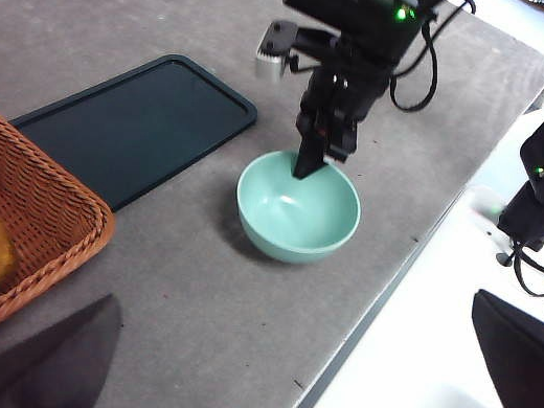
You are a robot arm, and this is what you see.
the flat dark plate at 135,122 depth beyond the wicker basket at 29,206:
4.6 in
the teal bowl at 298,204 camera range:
19.7 in
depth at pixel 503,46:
34.9 in
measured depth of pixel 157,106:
23.3 in
